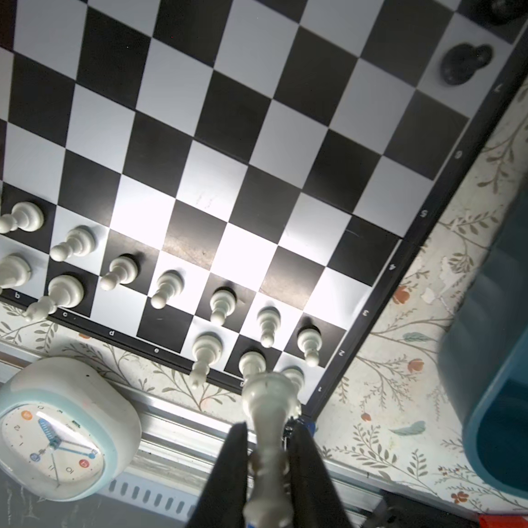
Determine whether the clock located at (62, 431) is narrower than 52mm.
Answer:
No
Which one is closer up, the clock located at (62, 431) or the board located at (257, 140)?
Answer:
board
